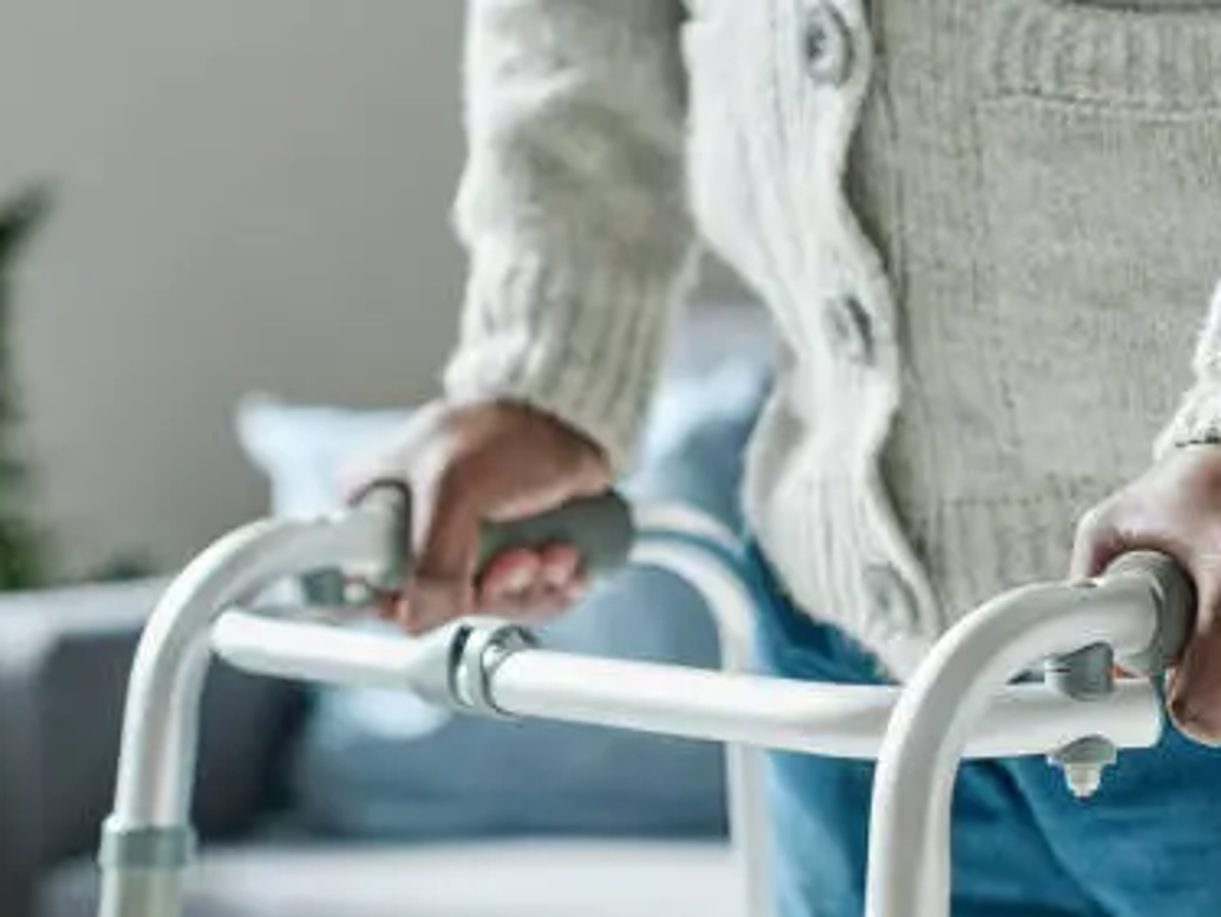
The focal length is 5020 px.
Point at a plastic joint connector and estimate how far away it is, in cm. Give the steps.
Position in the image: (1082, 686)
Edge pixels: (1082, 797), (1085, 647)
Size in the image = sqrt((1085 - 1082)**2 + (797 - 647)**2) = 150 px
Physical size ~ 5.7 cm
Distance = focal length * physical size / size in the image = 5020 * 5.7 / 150 = 190.8 cm
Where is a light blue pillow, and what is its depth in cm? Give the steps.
Position in the image: (520, 758)
Edge pixels: (350, 837), (762, 367)
Size in the image = sqrt((762 - 350)**2 + (837 - 367)**2) = 625 px
Physical size ~ 50.4 cm
Distance = focal length * physical size / size in the image = 5020 * 50.4 / 625 = 404.8 cm
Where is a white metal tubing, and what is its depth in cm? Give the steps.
Position in the image: (690, 693)
Edge pixels: (213, 641), (1160, 732)
Size in the image = sqrt((1160 - 213)**2 + (732 - 641)**2) = 951 px
Physical size ~ 37.4 cm
Distance = focal length * physical size / size in the image = 5020 * 37.4 / 951 = 197.4 cm
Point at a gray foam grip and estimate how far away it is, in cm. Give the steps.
Position in the image: (569, 527)
Edge pixels: (478, 543), (634, 527)
Size in the image = sqrt((634 - 478)**2 + (543 - 527)**2) = 157 px
Physical size ~ 7.4 cm
Distance = focal length * physical size / size in the image = 5020 * 7.4 / 157 = 236.6 cm
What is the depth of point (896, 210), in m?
2.182
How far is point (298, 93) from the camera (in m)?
5.073
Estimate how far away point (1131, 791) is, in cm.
219.3
